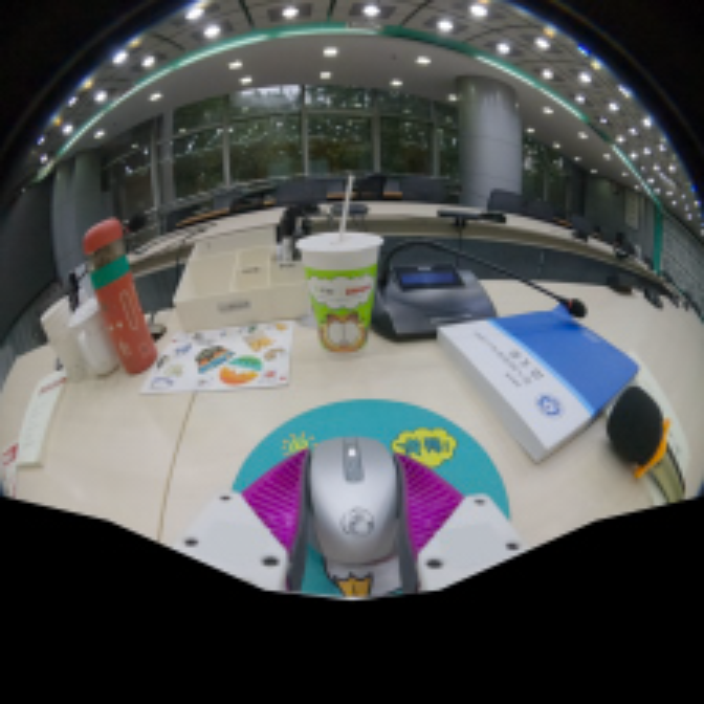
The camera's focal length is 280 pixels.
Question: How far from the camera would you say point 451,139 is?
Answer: 3.89 m

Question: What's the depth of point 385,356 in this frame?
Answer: 0.33 m

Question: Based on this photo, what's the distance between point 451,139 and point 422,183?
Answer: 2.73 m

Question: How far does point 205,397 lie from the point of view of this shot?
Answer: 0.28 m

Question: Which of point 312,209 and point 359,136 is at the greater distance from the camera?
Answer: point 359,136

